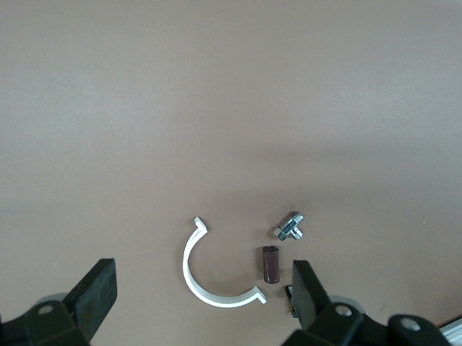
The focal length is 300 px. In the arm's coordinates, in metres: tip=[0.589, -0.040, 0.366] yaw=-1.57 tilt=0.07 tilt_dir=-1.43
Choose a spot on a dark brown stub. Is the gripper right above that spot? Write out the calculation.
Dark brown stub: pixel (271, 263)
Going straight down, the gripper lands at: (202, 182)
Error right in the picture ≈ 0.119 m
Error up in the picture ≈ -0.148 m
Picture right, in the arm's axes = (cos(yaw), sin(yaw)) = (cos(-1.57), sin(-1.57)) = (0.001, -1.000)
Picture up, in the arm's axes = (-sin(yaw), cos(yaw)) = (1.000, 0.001)
Move = error right × picture right + error up × picture up = 0.119 × (0.001, -1.000) + (-0.148) × (1.000, 0.001) = (-0.148, -0.119) m
Target = tip + move = (0.589, -0.040) + (-0.148, -0.119) = (0.441, -0.159) m
Distance to move = √((-0.148)² + (-0.119)²) = 0.190 m
Lined up (within 0.02 m)? 0.190 ≥ 0.02, so no
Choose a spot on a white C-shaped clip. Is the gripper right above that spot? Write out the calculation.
White C-shaped clip: pixel (199, 290)
Going straight down, the gripper lands at: (202, 182)
Error right in the picture ≈ -0.012 m
Error up in the picture ≈ -0.196 m
Picture right, in the arm's axes = (cos(yaw), sin(yaw)) = (cos(-1.57), sin(-1.57)) = (0.001, -1.000)
Picture up, in the arm's axes = (-sin(yaw), cos(yaw)) = (1.000, 0.001)
Move = error right × picture right + error up × picture up = -0.012 × (0.001, -1.000) + (-0.196) × (1.000, 0.001) = (-0.196, 0.012) m
Target = tip + move = (0.589, -0.040) + (-0.196, 0.012) = (0.393, -0.028) m
Distance to move = √((-0.196)² + 0.012²) = 0.196 m
Lined up (within 0.02 m)? 0.196 ≥ 0.02, so no
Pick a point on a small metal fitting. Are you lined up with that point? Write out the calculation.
Small metal fitting: pixel (290, 227)
Going straight down, the gripper lands at: (202, 182)
Error right in the picture ≈ 0.155 m
Error up in the picture ≈ -0.083 m
Picture right, in the arm's axes = (cos(yaw), sin(yaw)) = (cos(-1.57), sin(-1.57)) = (0.001, -1.000)
Picture up, in the arm's axes = (-sin(yaw), cos(yaw)) = (1.000, 0.001)
Move = error right × picture right + error up × picture up = 0.155 × (0.001, -1.000) + (-0.083) × (1.000, 0.001) = (-0.083, -0.155) m
Target = tip + move = (0.589, -0.040) + (-0.083, -0.155) = (0.506, -0.195) m
Distance to move = √((-0.083)² + (-0.155)²) = 0.176 m
Lined up (within 0.02 m)? 0.176 ≥ 0.02, so no
